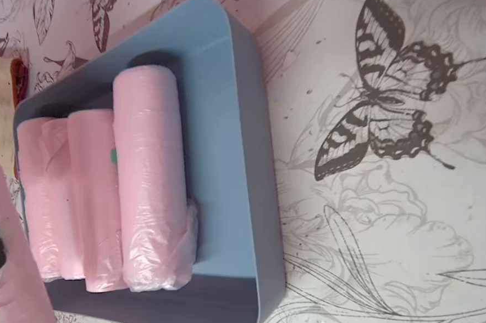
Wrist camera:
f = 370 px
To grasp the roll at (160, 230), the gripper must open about four centimetres.
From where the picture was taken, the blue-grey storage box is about twenty-four centimetres away.
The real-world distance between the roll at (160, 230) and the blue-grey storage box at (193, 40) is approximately twelve centimetres.
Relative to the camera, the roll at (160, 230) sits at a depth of twenty-four centimetres.
